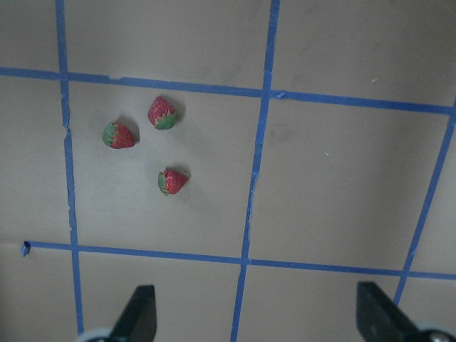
Q: Looking at this frame, should the TCP go left to align with the strawberry at (162, 115)?
A. No B. Yes
A: B. Yes
Q: How far in front of the end effector tip, along its axis, is the strawberry at (162, 115)?
A. 23.1 cm B. 35.5 cm
A: A. 23.1 cm
